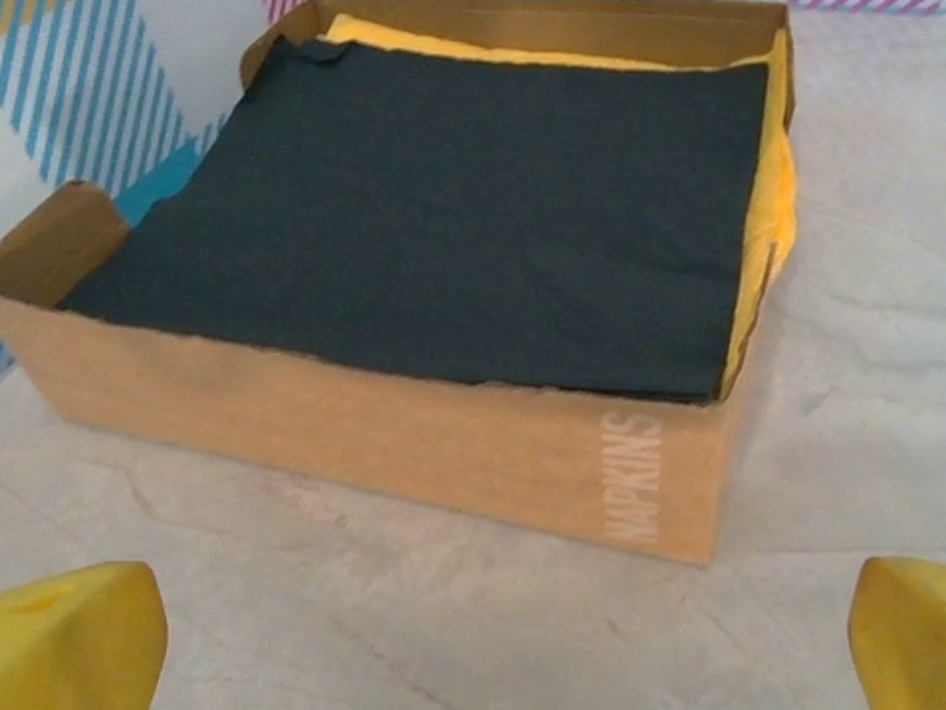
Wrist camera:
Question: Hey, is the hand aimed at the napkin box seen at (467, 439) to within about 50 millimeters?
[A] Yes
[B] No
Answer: A

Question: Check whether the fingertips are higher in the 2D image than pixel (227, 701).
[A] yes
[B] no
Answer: A

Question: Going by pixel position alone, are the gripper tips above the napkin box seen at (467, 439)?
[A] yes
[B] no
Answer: B

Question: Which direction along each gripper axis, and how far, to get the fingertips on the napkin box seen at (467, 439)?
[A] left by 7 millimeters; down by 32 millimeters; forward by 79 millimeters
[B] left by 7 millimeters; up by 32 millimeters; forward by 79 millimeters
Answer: A

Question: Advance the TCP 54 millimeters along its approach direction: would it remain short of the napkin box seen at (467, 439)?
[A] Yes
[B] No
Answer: A

